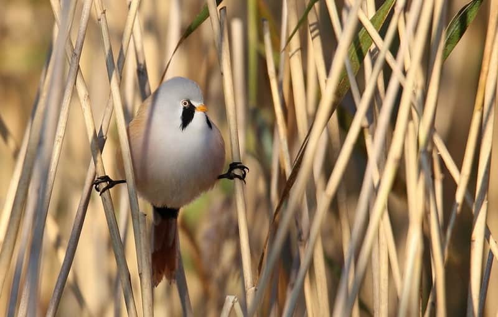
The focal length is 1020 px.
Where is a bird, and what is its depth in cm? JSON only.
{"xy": [172, 163], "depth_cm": 59.4}
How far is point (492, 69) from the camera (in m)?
0.541
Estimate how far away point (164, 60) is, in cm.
71.1
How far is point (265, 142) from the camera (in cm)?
73.3
